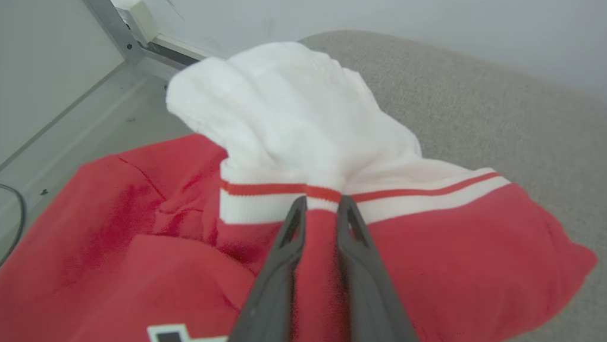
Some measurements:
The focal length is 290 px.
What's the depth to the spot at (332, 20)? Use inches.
15.8 inches.
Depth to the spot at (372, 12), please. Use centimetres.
37.0 centimetres.
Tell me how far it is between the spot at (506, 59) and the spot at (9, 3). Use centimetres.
73.4 centimetres.
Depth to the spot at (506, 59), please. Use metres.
0.329 metres.
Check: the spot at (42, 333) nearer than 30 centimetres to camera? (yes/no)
Yes.
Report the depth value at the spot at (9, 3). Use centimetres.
47.4 centimetres.
